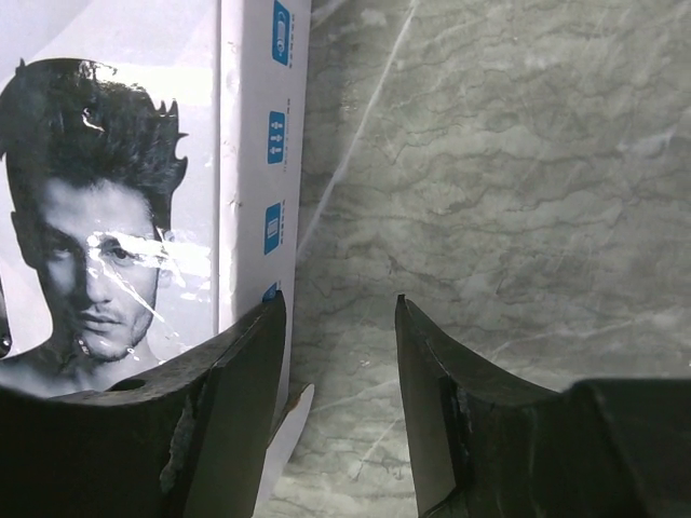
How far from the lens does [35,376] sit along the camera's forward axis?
140 millimetres

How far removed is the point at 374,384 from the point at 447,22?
146 mm

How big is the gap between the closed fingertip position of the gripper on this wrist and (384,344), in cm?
4.3

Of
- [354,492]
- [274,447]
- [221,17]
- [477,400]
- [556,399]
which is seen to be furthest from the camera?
[354,492]

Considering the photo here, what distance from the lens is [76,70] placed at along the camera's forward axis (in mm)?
112

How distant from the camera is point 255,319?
0.393ft

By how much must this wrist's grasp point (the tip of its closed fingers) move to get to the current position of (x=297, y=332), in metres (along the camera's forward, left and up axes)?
(0.039, 0.020, -0.015)

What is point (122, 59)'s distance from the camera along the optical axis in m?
0.109

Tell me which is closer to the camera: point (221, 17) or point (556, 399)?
point (556, 399)

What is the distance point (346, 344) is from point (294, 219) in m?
0.060

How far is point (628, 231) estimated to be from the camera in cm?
15.3

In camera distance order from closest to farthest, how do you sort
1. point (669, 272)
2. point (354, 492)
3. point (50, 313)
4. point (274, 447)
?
1. point (50, 313)
2. point (669, 272)
3. point (274, 447)
4. point (354, 492)

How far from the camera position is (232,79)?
0.107m

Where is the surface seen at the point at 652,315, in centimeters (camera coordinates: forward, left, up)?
(16.0, -11.4, -2.2)

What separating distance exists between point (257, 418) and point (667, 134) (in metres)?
0.160

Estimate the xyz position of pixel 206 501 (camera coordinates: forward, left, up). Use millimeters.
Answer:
(77, 27, -45)

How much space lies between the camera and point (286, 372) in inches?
7.45

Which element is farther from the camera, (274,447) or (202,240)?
(274,447)

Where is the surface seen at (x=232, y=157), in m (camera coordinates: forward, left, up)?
(0.112, 0.032, 0.026)

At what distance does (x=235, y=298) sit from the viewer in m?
0.123

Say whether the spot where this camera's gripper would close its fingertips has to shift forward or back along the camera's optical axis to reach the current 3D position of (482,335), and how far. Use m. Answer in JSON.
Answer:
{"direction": "forward", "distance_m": 0.024}

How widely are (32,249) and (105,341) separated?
0.114 ft

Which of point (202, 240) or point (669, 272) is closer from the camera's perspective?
point (202, 240)

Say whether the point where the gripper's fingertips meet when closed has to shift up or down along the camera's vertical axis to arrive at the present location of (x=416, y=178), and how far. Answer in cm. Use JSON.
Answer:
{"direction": "up", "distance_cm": 4.8}

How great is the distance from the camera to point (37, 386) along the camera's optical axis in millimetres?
141

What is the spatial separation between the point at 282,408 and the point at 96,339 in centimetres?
8.6

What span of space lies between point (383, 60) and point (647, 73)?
0.088 meters
